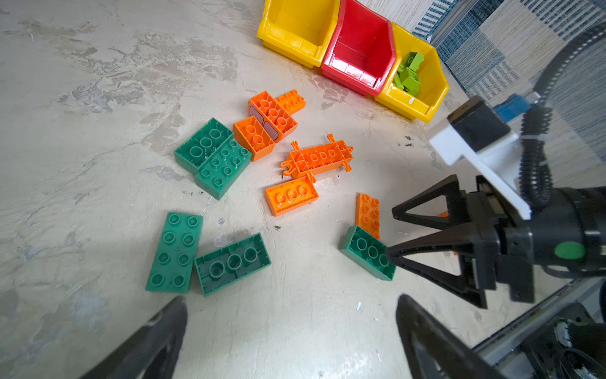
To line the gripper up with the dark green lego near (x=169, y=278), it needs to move 10.0 centimetres to the left.
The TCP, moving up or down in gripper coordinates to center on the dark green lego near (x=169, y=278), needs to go 5.9 centimetres down.
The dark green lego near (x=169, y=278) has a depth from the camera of 17.8 centimetres.
